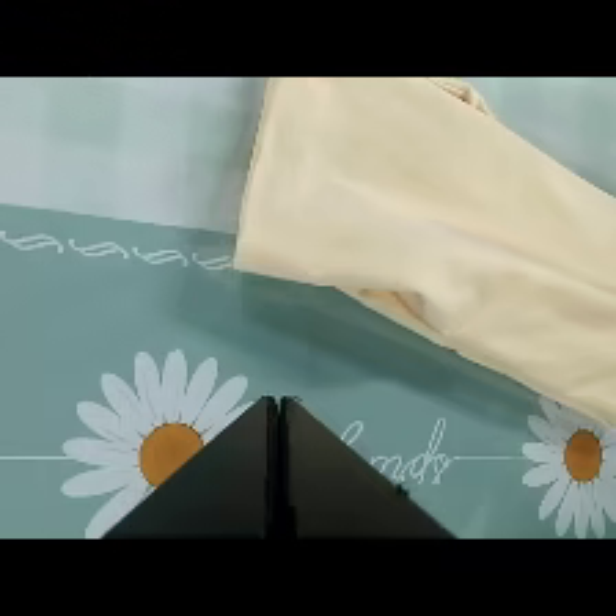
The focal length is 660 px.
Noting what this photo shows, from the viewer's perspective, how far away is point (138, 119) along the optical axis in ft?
1.245

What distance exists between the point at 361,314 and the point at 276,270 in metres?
0.087

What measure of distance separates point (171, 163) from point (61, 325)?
11.3 cm

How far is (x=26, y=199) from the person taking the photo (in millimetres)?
350

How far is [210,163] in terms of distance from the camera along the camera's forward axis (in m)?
0.395

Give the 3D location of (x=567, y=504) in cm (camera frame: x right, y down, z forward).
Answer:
(20.6, 13.6, 48.3)

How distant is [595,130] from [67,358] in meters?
0.442

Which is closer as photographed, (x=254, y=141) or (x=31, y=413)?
(x=31, y=413)

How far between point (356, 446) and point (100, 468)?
0.157m

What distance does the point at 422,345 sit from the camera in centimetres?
44.5

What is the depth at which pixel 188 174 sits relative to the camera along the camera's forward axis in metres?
0.389

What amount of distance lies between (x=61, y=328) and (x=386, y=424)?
0.685 feet

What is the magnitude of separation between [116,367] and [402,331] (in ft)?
0.618

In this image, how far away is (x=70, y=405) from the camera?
349mm

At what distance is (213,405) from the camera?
0.381m

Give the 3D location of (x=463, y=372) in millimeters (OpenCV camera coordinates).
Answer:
(122, 37, 457)

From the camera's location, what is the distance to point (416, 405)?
438 mm

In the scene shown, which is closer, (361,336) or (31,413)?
(31,413)

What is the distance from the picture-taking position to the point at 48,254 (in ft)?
1.155

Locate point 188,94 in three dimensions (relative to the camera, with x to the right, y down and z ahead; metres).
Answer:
(-0.059, -0.134, 0.393)
